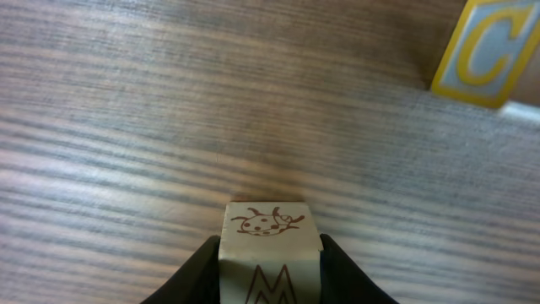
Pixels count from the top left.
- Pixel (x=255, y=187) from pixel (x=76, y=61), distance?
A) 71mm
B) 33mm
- A) 71mm
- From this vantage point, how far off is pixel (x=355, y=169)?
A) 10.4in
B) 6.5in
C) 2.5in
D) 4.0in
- D) 4.0in
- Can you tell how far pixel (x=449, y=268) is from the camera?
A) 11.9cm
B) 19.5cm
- A) 11.9cm
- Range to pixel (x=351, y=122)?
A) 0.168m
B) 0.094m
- B) 0.094m
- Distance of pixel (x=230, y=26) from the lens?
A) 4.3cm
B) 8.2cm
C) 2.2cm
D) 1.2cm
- B) 8.2cm
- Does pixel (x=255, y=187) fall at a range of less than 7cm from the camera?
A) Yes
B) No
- B) No
